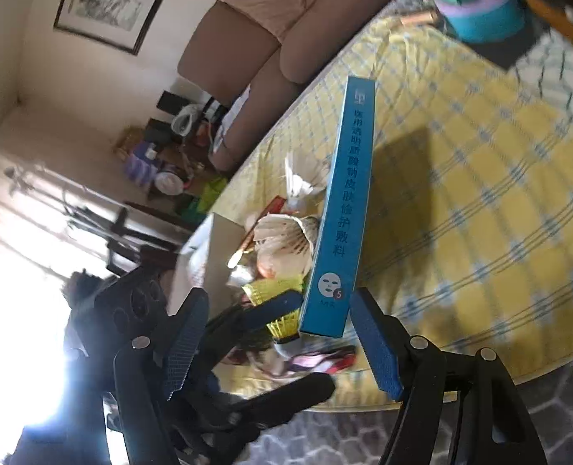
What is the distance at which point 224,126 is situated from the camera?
1242mm

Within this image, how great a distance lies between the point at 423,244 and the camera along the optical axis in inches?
7.05

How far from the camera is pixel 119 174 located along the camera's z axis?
5.729 feet

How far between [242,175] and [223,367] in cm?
46.9

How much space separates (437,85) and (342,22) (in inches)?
30.00

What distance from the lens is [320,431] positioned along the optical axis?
0.588ft

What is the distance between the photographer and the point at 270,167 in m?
0.499

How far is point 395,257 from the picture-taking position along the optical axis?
198mm

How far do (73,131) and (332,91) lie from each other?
2363mm

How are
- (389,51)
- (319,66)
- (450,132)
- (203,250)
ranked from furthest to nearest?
1. (319,66)
2. (203,250)
3. (389,51)
4. (450,132)

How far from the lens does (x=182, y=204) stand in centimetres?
193.2

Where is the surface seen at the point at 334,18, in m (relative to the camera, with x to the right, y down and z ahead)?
(0.184, -0.771, 0.677)

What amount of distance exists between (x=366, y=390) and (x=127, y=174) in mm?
2211

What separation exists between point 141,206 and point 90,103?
4.070 feet

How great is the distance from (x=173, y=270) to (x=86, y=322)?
1.045 metres

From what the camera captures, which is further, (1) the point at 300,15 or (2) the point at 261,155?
(1) the point at 300,15

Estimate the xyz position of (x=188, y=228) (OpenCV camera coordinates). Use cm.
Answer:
(-58.6, -2.0, 146.5)

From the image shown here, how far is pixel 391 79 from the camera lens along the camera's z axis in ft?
0.890

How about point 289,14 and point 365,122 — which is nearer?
point 365,122

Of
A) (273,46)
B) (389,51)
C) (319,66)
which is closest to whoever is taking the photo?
(389,51)

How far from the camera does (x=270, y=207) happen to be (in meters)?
0.345

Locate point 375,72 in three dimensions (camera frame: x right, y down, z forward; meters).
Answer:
(0.131, -0.229, 0.304)

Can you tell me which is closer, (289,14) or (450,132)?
(450,132)
